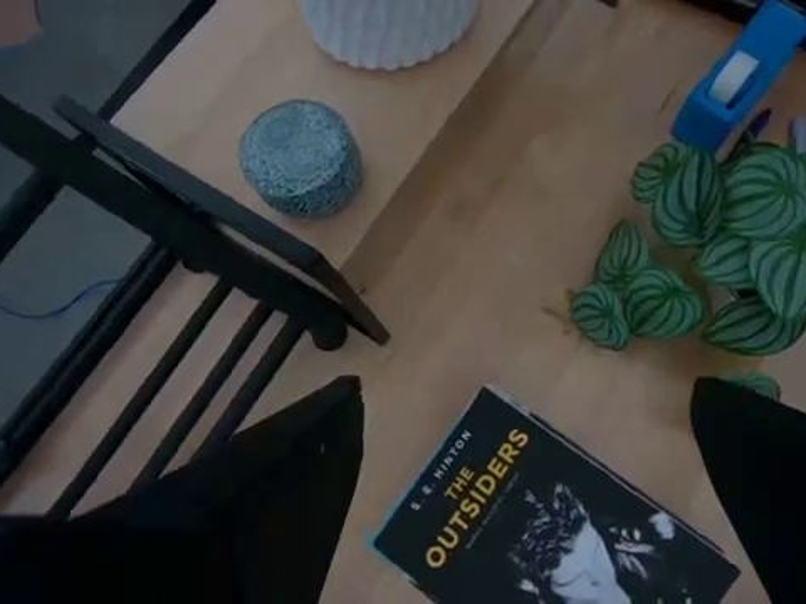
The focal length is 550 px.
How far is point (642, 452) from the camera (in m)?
0.42
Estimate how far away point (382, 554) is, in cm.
40.7
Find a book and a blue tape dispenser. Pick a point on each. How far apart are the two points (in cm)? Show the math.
Book: at (519, 527), depth ≈ 38.3 cm
Blue tape dispenser: at (729, 91), depth ≈ 43.7 cm
Difference in the image plane ≈ 37.4 cm
Depth difference = 43.7 - 38.3 = 5.4 cm
Total distance = sqrt(difference in the image plane^2 + depth difference^2) = sqrt(37.4^2 + 5.4^2) = 37.8 cm
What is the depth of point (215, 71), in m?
0.36
